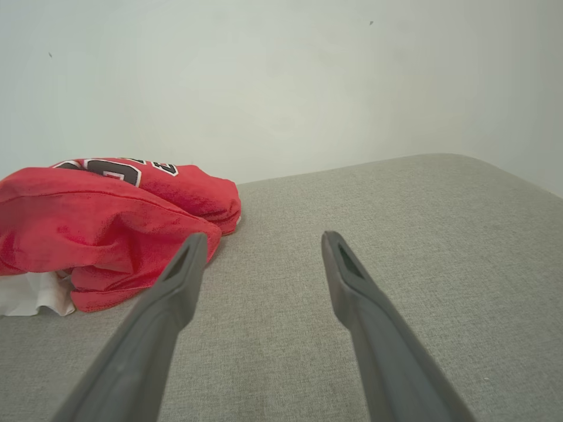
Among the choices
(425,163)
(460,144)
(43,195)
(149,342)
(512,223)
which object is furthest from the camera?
(460,144)

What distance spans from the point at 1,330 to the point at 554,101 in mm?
971

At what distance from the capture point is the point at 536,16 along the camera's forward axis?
1.781ft

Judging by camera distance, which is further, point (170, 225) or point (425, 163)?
point (425, 163)

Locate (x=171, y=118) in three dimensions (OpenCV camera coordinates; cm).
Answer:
(-21.8, -18.5, 57.8)

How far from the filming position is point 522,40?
1.835 ft

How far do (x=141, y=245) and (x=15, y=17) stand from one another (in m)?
0.564

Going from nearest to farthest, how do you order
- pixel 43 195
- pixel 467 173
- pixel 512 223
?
pixel 43 195, pixel 512 223, pixel 467 173

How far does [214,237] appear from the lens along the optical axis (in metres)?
0.273

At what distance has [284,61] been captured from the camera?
0.552m

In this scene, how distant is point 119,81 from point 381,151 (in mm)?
541

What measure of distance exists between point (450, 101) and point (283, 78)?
34.4 centimetres

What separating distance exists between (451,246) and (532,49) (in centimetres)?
57.1

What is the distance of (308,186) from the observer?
0.418m

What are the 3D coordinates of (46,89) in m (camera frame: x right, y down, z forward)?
(-0.448, -0.231, 0.537)

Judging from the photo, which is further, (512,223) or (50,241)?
(512,223)

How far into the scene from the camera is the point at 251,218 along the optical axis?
0.346 meters

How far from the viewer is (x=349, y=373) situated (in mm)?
174

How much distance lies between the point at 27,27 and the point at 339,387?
72.9 centimetres

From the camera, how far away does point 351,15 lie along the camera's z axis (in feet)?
1.737

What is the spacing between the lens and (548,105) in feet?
2.003

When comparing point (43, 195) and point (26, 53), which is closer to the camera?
point (43, 195)

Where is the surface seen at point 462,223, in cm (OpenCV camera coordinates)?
(18.3, 1.3, 29.0)
